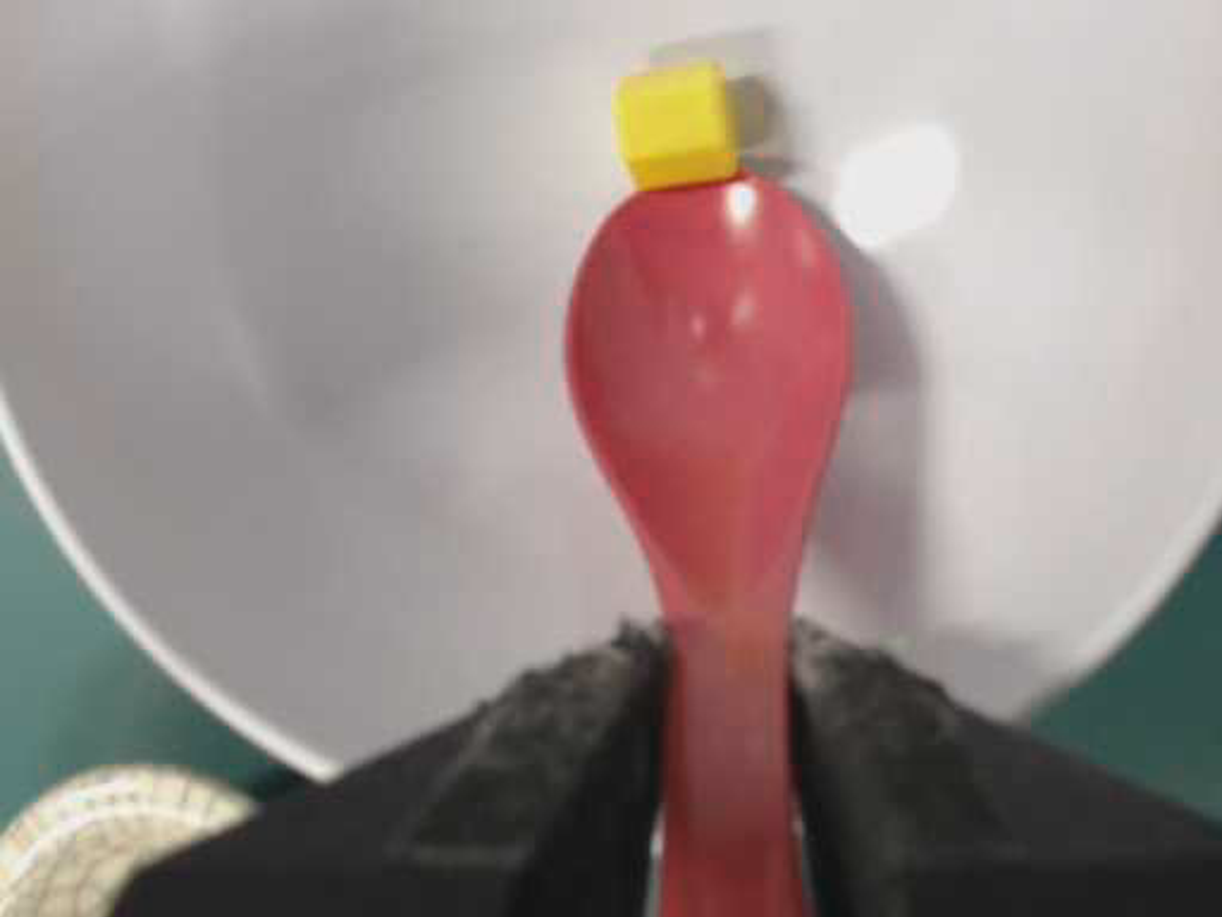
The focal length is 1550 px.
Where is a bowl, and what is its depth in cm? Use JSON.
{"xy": [313, 357], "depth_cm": 20.9}
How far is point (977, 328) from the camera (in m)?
0.203
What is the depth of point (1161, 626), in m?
0.230
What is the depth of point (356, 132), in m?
0.211
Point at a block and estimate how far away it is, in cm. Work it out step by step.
Location: (676, 127)
Endpoints: (666, 65), (684, 187)
Size in the image = √((684 - 666)² + (187 - 65)²) = 123 px
Real size ≈ 1.5 cm
Depth = focal length × real size / size in the image = 1550 × 1.5 / 123 = 18.9 cm
